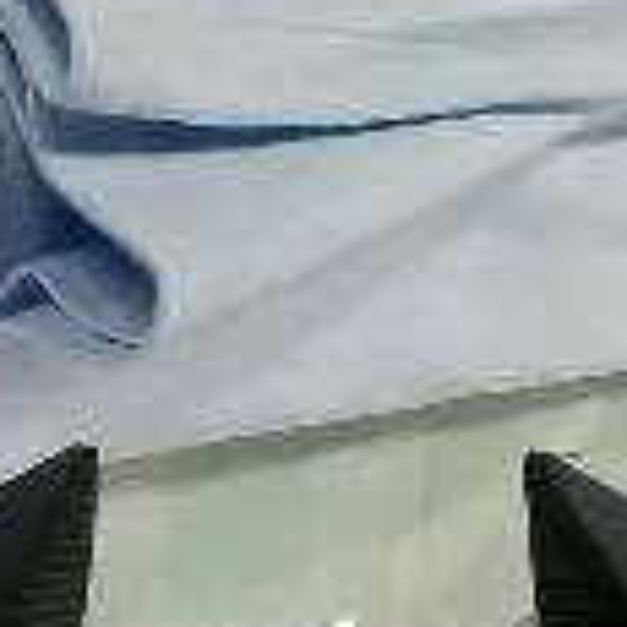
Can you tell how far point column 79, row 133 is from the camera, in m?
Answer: Roughly 0.225 m from the viewpoint.
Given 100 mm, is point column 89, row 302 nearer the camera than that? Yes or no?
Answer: No
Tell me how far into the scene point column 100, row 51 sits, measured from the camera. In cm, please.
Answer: Looks like 22.4 cm.
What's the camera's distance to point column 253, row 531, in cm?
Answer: Maybe 27.5 cm.
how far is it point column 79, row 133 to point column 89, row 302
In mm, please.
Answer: ~30 mm
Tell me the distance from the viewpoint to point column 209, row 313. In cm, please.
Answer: I'd say 25.4 cm.
